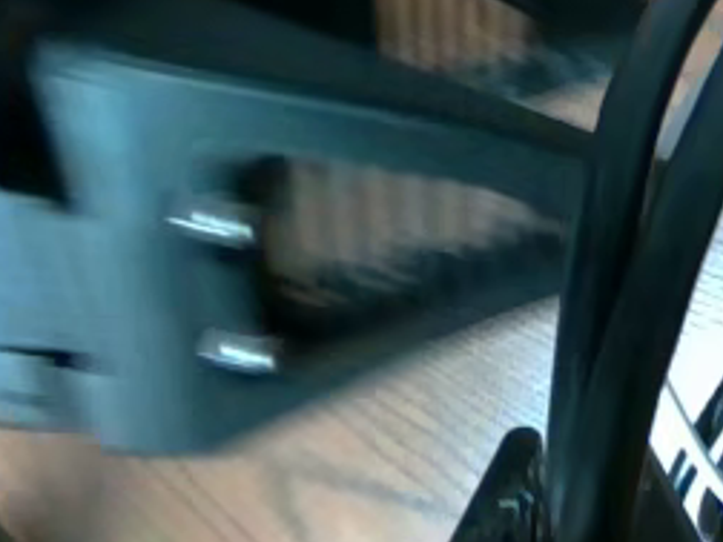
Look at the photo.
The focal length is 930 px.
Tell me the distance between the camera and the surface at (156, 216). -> 119 mm
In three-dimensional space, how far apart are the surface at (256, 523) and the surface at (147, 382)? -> 343 mm
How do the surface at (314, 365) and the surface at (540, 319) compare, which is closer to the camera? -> the surface at (314, 365)
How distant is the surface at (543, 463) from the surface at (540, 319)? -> 250 mm
